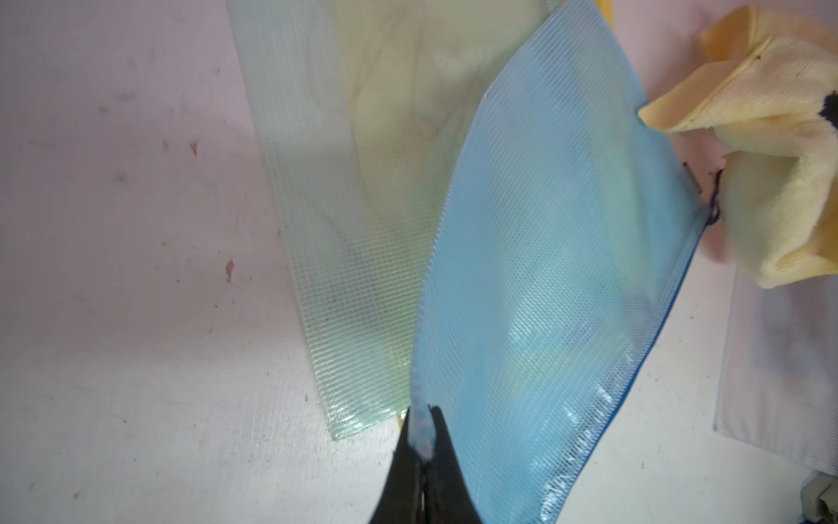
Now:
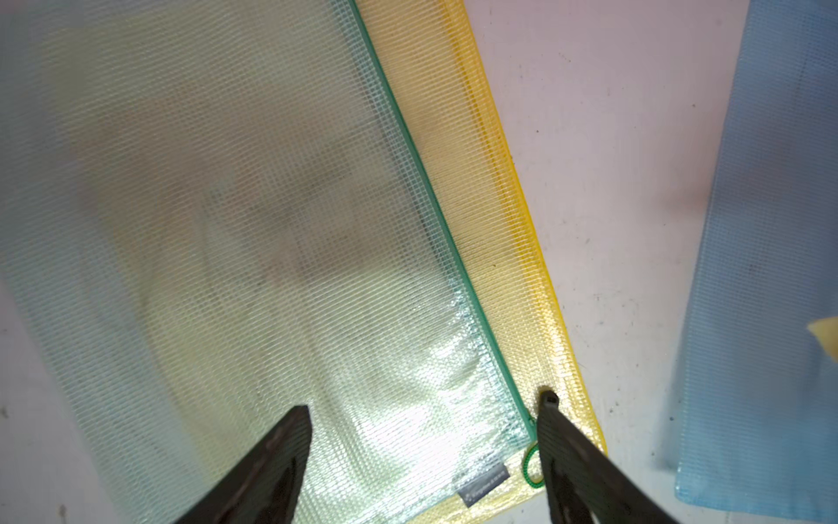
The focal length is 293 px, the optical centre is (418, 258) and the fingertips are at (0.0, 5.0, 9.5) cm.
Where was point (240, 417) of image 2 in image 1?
[414, 222]
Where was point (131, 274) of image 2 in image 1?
[348, 65]
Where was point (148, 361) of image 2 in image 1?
[346, 146]
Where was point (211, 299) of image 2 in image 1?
[411, 113]
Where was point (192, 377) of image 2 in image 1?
[382, 172]
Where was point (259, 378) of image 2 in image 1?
[435, 193]
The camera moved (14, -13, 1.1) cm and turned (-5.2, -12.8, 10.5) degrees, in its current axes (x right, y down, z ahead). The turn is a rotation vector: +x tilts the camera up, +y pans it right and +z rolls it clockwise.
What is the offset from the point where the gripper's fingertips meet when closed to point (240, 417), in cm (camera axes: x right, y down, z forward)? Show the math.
Same point in image 1: (414, 222)
Lens distortion: small
Without the rotation = (414, 222) rotated by (5.2, 12.8, -10.5) degrees = (471, 189)
Parallax in x = 471 − 240 = 231 px
Pixels from centre = 471 − 418 = 53 px
Depth = (focal length × move right − pixels from centre × move ahead) ÷ parallax = (293 × 14 − 53 × 1.1) ÷ 231 = (4102 − 58.3) ÷ 231 = 4043.7 ÷ 231 = 17.5 cm
Right of the camera ≈ -10.6 cm
Down from the camera ≈ 8.9 cm
From the fingertips = (right, down, depth) − fingertips = (-10.6, 8.9, 17.5) − (0.0, 5.0, 9.5) = (-10.6, 3.9, 8.0) cm
Between the fingers? no
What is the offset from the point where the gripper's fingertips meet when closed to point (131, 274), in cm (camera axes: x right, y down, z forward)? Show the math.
Same point in image 1: (348, 65)
Lens distortion: small
Without the rotation = (348, 65) rotated by (5.2, 12.8, -10.5) degrees = (375, 45)
Parallax in x = 375 − 131 = 244 px
Pixels from centre = 375 − 418 = -43 px
Depth = (focal length × move right − pixels from centre × move ahead) ÷ parallax = (293 × 14 − (-43) × 1.1) ÷ 244 = (4102 − (-47.3)) ÷ 244 = 4149.3 ÷ 244 = 17.0 cm
Right of the camera = (x − centre x) × depth ÷ focal length = (131 − 418) × 17.0 ÷ 293 = -16.7 cm
Down from the camera = (y − centre y) × depth ÷ focal length = (274 − 258) × 17.0 ÷ 293 = 0.9 cm
From the fingertips = (right, down, depth) − fingertips = (-16.7, 0.9, 17.0) − (0.0, 5.0, 9.5) = (-16.7, -4.1, 7.5) cm
Between the fingers? no
